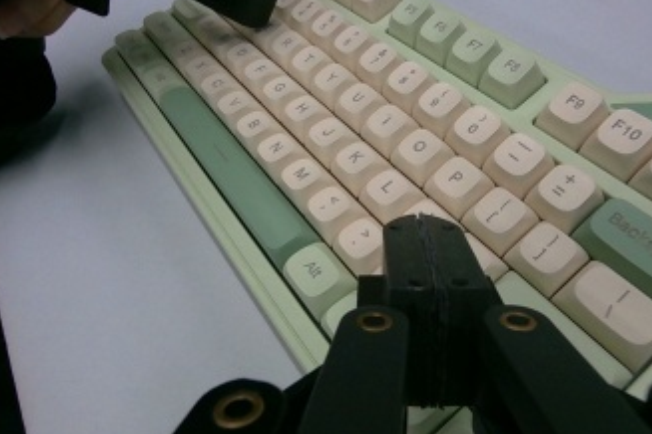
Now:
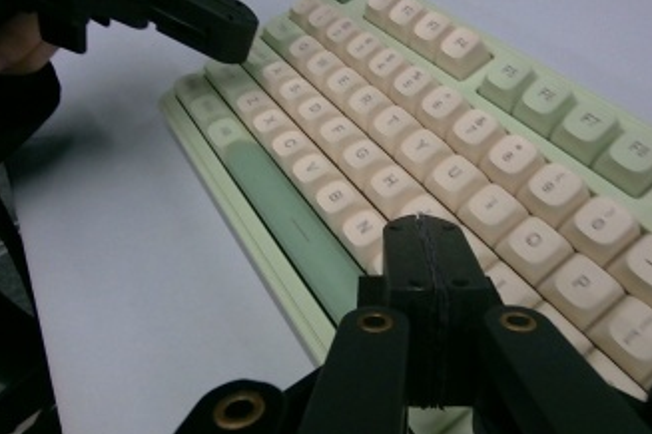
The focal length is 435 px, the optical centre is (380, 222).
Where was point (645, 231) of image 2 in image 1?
[512, 132]
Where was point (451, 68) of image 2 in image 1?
[365, 13]
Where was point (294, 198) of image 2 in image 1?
[218, 129]
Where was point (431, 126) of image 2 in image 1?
[343, 62]
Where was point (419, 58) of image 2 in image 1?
[337, 5]
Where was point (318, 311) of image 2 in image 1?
[234, 220]
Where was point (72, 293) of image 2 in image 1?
[20, 233]
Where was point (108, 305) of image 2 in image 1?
[54, 241]
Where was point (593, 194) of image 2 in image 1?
[475, 108]
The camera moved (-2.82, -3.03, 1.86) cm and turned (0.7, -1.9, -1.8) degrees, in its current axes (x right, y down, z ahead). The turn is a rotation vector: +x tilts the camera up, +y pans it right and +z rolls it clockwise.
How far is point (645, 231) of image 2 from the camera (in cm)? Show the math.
In image 1: (512, 132)
Lens distortion: small
Corrected for the turn = (512, 132) rotated by (-0.7, 1.9, 1.8) degrees = (530, 141)
Shift in x = 530 − 645 = -115 px
Pixels from centre = 530 − 380 = 150 px
Depth = (focal length × move right − pixels from centre × move ahead) ÷ shift = (435 × (-2.82) − 150 × 1.86) ÷ (-115) = (-1226.7 − 279) ÷ (-115) = -1505.7 ÷ (-115) = 13.1 cm
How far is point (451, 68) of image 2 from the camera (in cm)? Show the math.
In image 1: (365, 13)
Lens distortion: small
Corrected for the turn = (365, 13) rotated by (-0.7, 1.9, 1.8) degrees = (386, 19)
Shift in x = 386 − 451 = -65 px
Pixels from centre = 386 − 380 = 6 px
Depth = (focal length × move right − pixels from centre × move ahead) ÷ shift = (435 × (-2.82) − 6 × 1.86) ÷ (-65) = (-1226.7 − 11.16) ÷ (-65) = -1237.86 ÷ (-65) = 19.0 cm
